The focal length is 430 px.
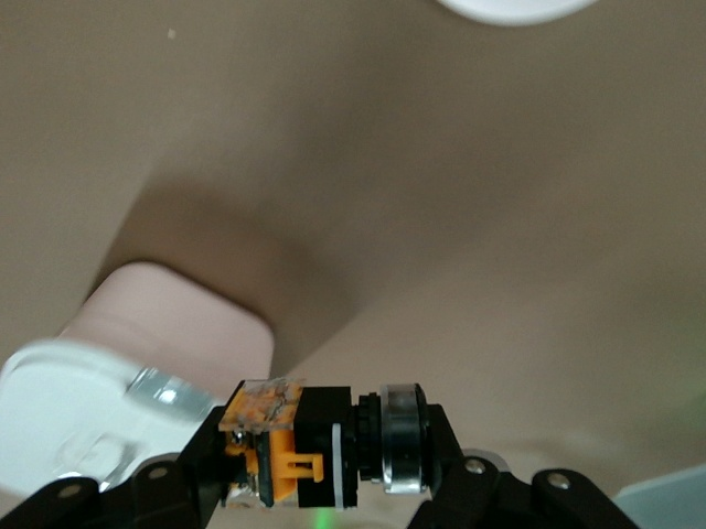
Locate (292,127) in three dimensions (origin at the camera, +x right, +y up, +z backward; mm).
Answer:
(-51, 113, -346)

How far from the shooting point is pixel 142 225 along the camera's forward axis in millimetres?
421

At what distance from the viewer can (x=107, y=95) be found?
337 millimetres

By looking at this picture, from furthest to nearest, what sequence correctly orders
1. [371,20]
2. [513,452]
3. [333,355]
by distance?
[513,452]
[333,355]
[371,20]

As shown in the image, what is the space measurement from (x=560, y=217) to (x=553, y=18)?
16.8cm

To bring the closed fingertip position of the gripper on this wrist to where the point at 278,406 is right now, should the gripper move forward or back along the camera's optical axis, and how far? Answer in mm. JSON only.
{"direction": "back", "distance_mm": 22}

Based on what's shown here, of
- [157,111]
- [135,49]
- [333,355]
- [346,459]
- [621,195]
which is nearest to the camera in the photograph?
[346,459]

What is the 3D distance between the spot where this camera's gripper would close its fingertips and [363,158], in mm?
247

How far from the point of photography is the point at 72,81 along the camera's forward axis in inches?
13.04

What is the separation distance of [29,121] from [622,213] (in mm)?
518

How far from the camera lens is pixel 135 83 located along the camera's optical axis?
1.081ft

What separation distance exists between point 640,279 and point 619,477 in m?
0.469

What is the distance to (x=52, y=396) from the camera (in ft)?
1.149

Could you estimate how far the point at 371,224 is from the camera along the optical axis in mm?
403

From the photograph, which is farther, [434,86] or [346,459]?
[434,86]

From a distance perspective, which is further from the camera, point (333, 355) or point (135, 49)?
point (333, 355)

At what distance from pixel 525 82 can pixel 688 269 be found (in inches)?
10.42

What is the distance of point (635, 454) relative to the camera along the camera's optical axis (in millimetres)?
652

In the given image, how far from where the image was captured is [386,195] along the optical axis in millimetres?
381

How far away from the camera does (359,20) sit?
0.292 meters

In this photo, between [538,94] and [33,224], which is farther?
[33,224]

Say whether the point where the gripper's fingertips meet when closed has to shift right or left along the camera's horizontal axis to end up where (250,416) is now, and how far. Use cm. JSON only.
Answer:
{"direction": "left", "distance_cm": 2.3}

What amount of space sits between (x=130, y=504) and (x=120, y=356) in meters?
0.270

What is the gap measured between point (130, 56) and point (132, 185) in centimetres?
11.7

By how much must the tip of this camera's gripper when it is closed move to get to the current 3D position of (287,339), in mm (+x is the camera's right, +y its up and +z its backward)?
(-73, -31, -360)

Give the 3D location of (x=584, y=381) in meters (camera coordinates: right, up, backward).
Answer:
(0.292, -0.148, -0.541)

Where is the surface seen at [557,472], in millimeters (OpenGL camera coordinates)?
(50, -51, -104)
